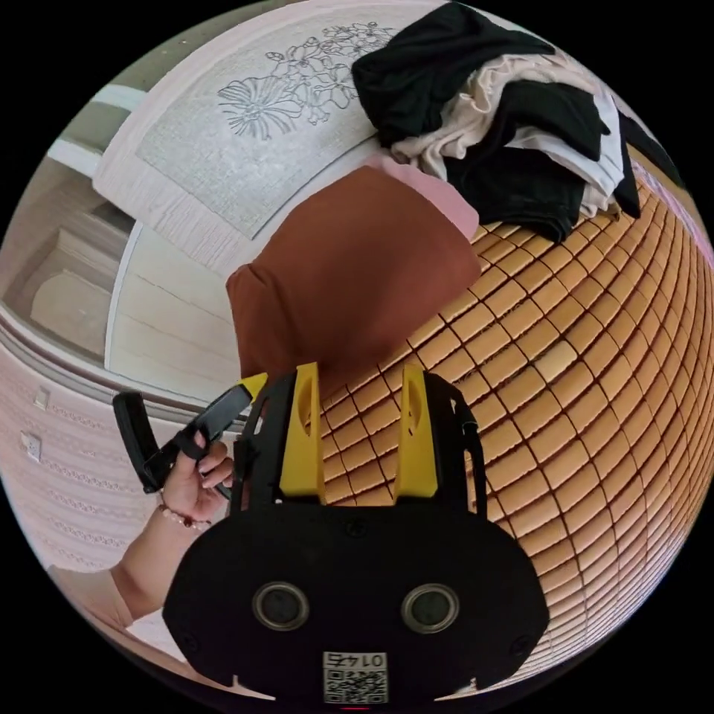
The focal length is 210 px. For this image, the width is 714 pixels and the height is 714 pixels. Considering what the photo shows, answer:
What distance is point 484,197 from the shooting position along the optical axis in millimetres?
165

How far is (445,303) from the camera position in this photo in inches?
7.51

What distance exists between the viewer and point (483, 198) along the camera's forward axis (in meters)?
0.167

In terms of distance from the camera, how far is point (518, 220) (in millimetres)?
157
